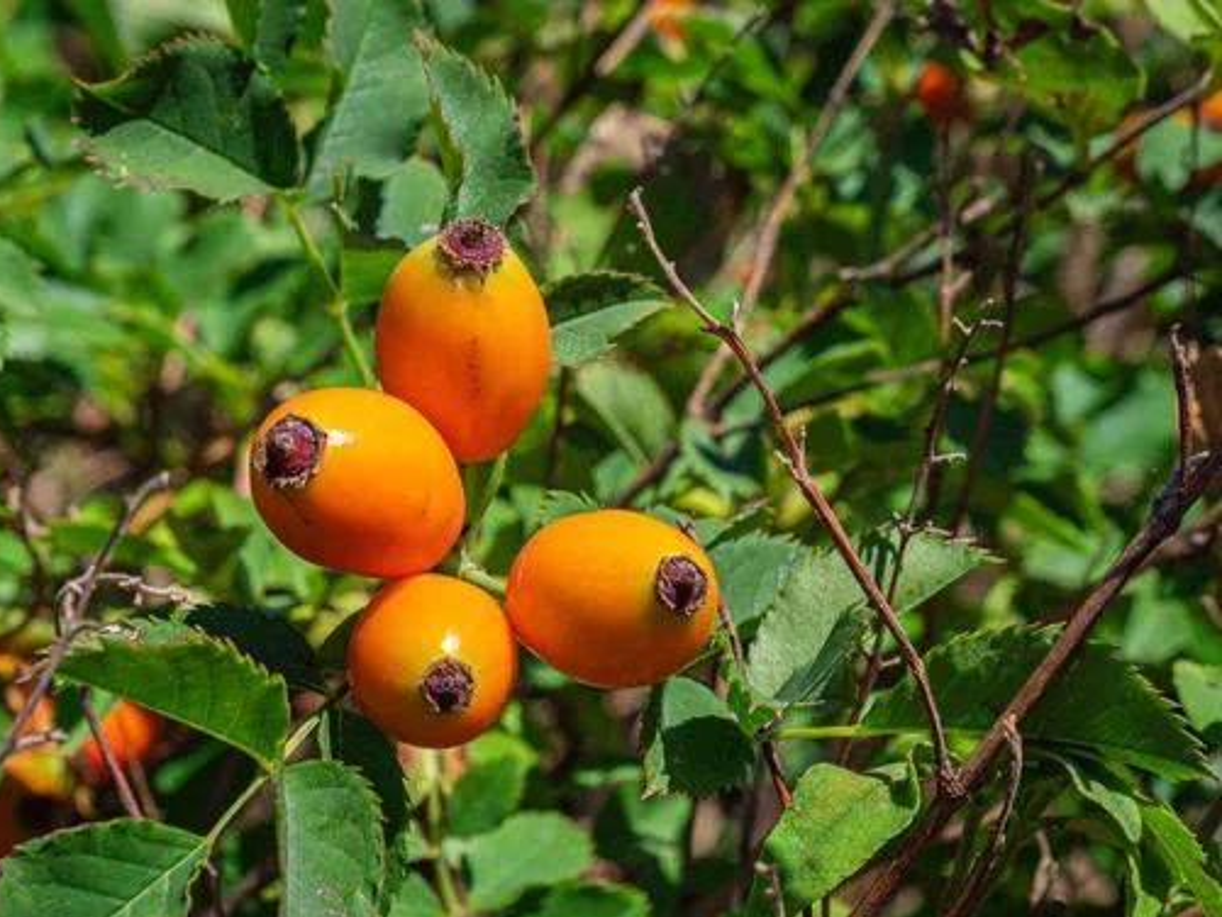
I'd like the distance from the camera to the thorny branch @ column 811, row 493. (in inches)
Approximately 7.8 inches.
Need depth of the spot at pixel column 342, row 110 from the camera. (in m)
I'd estimate 0.232 meters.
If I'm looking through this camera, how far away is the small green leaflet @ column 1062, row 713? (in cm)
It's 19.5 centimeters away.
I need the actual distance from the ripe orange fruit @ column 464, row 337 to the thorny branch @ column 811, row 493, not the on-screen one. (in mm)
I get 34 millimeters.
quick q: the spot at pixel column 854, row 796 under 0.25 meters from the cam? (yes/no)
yes
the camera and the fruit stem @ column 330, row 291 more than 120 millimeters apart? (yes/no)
yes
